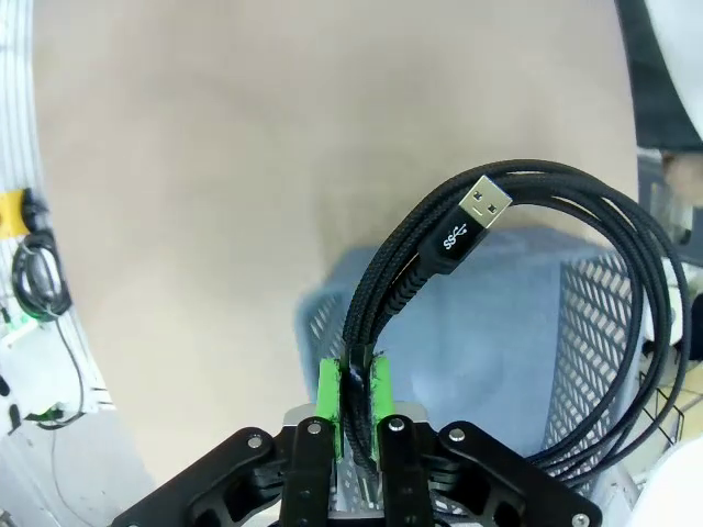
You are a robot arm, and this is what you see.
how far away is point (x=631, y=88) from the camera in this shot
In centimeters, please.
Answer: 27.3 centimetres
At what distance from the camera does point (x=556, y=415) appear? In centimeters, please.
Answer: 35.0 centimetres
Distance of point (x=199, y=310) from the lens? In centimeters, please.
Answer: 36.1 centimetres
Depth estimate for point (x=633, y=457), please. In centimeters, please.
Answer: 134.3 centimetres
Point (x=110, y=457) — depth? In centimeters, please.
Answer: 151.2 centimetres
